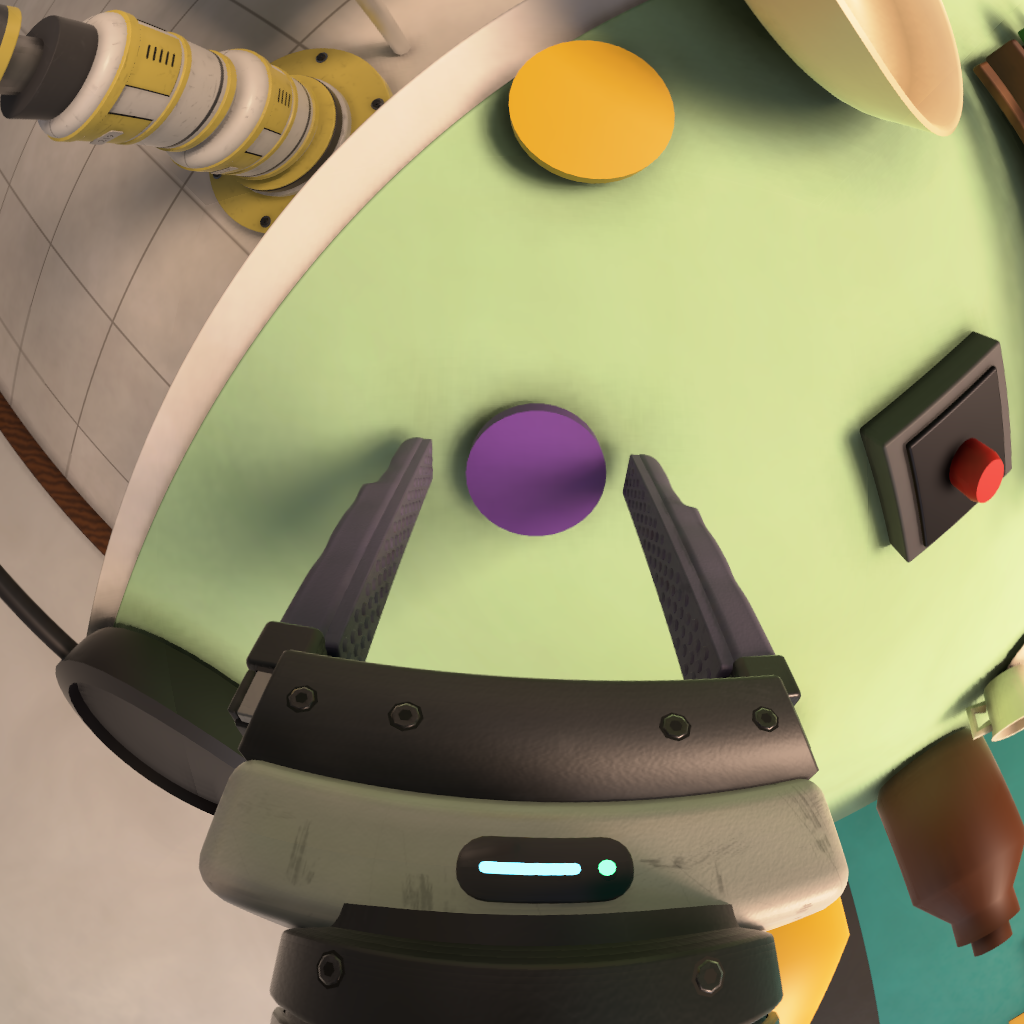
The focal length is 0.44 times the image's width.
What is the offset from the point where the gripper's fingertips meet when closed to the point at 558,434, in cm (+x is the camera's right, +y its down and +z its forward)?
(1.0, -1.1, -0.4)

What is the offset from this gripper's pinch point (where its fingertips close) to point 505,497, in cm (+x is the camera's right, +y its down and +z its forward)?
(-0.9, 1.2, 1.1)

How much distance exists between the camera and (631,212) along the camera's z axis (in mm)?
133

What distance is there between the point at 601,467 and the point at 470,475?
5.0 centimetres

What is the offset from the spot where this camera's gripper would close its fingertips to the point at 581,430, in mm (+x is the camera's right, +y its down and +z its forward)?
(19, -13, -5)

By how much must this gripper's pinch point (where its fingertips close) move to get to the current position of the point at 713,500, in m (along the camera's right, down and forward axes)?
(0.085, 0.012, 0.025)

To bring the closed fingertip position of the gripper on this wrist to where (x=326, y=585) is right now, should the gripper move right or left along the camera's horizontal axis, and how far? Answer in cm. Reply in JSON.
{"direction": "left", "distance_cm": 4.6}

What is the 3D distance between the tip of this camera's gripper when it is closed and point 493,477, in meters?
0.016

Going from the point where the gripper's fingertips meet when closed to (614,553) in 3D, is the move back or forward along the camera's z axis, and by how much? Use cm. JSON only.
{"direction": "forward", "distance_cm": 4.2}

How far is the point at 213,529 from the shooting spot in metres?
0.211

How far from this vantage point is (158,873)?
68.2 cm

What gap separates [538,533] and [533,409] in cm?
5.3

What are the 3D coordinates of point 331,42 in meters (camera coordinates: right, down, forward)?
(-0.367, -0.954, 0.508)

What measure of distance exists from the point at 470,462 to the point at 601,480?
0.051m

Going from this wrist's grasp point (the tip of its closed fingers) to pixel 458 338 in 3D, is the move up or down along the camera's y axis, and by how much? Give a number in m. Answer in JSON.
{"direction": "up", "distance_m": 0.048}

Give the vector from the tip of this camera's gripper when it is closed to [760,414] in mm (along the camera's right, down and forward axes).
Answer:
(99, -24, 3)

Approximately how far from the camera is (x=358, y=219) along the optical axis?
0.445 ft

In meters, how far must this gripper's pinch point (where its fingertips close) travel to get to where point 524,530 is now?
0.031

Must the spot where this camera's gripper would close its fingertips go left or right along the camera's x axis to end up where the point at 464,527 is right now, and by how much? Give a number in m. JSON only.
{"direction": "left", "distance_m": 0.028}

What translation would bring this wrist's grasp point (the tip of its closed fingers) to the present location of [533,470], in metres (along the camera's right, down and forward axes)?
(0.001, 0.001, 0.004)
